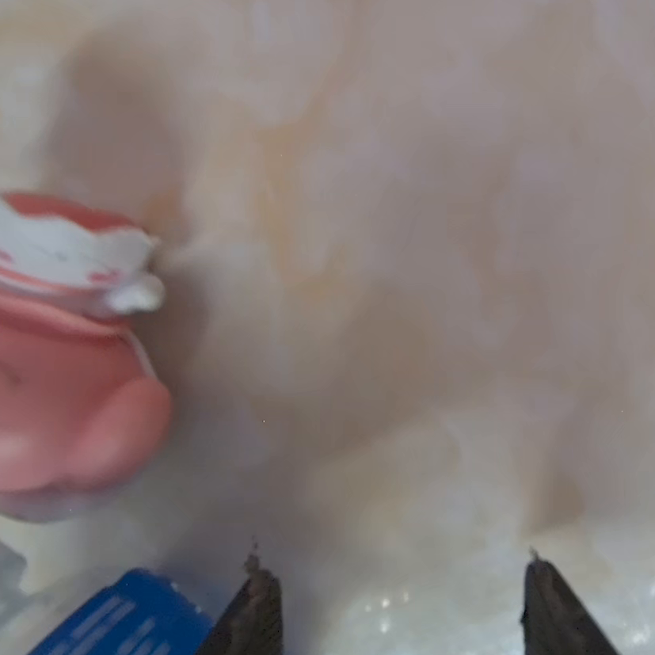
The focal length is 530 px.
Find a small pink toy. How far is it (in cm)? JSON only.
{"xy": [33, 397], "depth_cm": 9.9}
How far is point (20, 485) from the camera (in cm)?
10.1
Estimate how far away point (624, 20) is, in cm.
9.6
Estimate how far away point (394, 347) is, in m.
0.111
